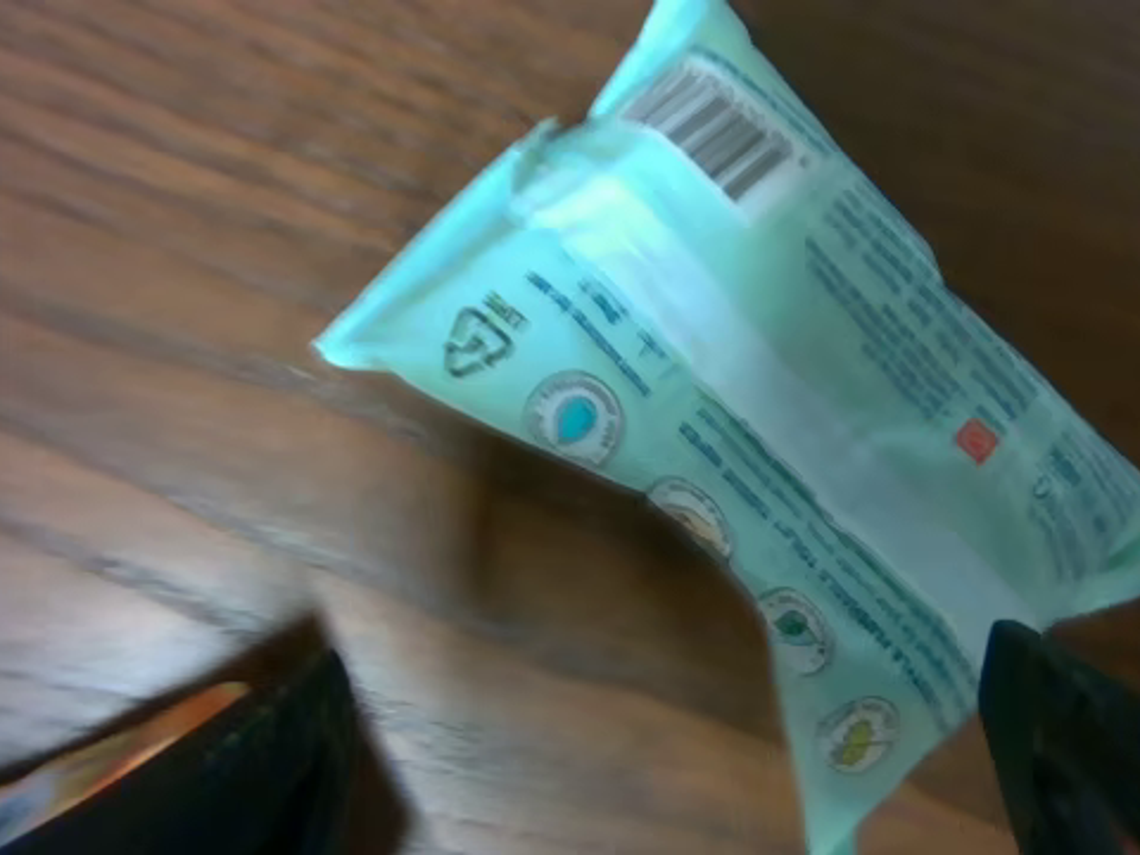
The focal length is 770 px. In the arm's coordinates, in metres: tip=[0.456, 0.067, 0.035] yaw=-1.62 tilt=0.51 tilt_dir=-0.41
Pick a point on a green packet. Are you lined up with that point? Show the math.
Green packet: pixel (666, 300)
Going straight down, the gripper lands at: (600, 631)
Offset right in the image ≈ 0.002 m
Offset up in the image ≈ 0.051 m
Image right, in the arm's axes = (cos(yaw), sin(yaw)) = (cos(-1.62), sin(-1.62)) = (-0.049, -0.999)
Image up, in the arm's axes = (-sin(yaw), cos(yaw)) = (0.999, -0.049)
Move = offset right × image right + offset up × image up = 0.002 × (-0.049, -0.999) + 0.051 × (0.999, -0.049) = (0.051, -0.004) m
Target = tip + move = (0.456, 0.067) + (0.051, -0.004) = (0.507, 0.063) m
Distance to move = √(0.051² + (-0.004)²) = 0.051 m
Lined up (within 0.02 m)? 0.051 ≥ 0.02, so no
